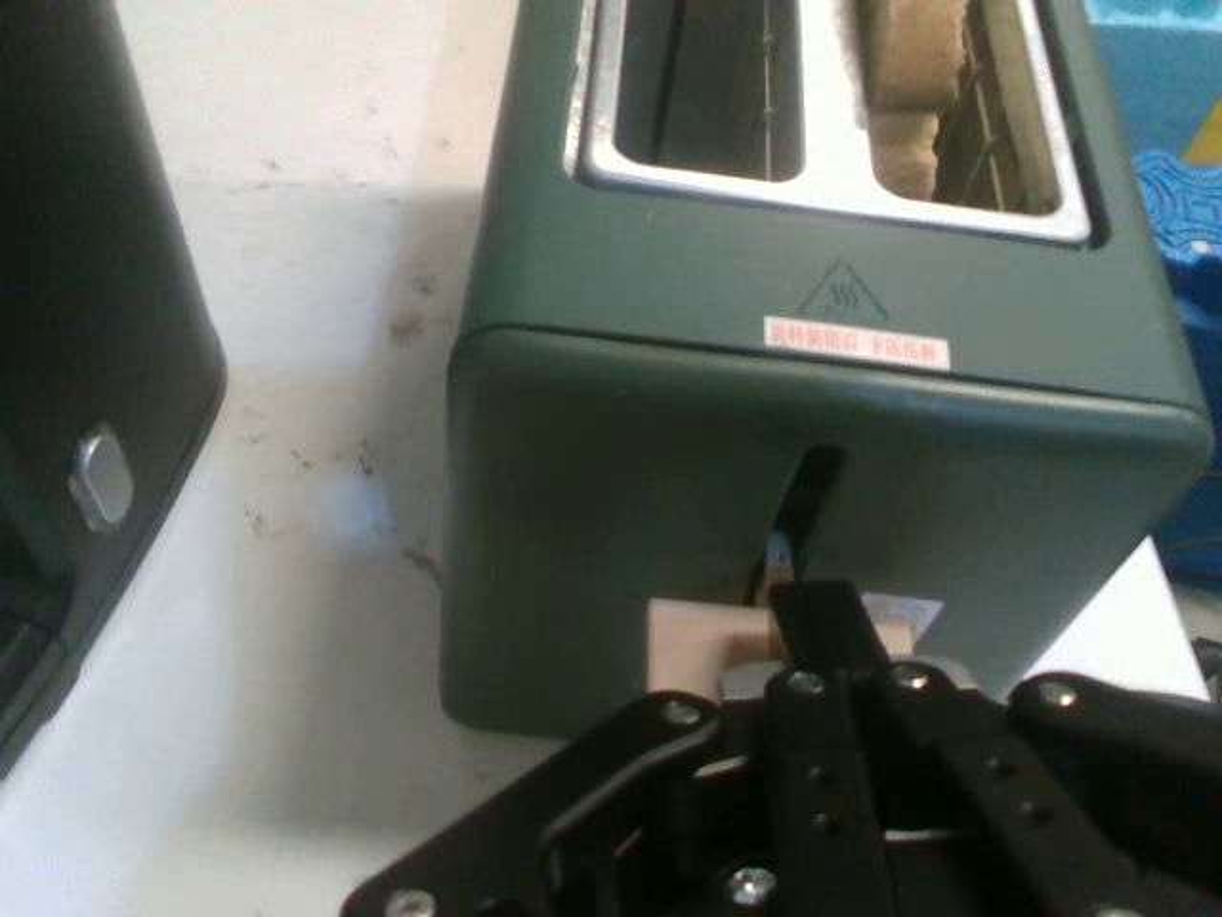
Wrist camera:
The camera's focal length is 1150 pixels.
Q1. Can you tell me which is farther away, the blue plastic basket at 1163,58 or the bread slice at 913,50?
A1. blue plastic basket

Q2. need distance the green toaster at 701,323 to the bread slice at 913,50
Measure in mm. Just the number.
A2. 68

